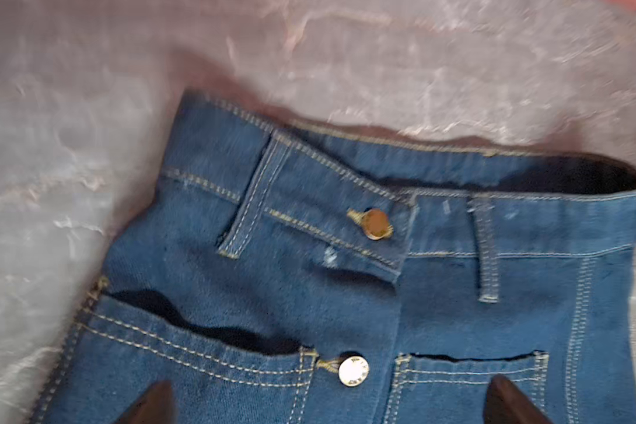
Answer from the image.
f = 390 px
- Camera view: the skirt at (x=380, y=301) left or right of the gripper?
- Right.
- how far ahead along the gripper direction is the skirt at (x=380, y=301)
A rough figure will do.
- 11 cm.
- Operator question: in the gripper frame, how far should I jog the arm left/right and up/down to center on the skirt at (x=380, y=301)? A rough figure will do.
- 3 cm right, then 8 cm down.
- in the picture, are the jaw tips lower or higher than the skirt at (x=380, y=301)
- Lower.
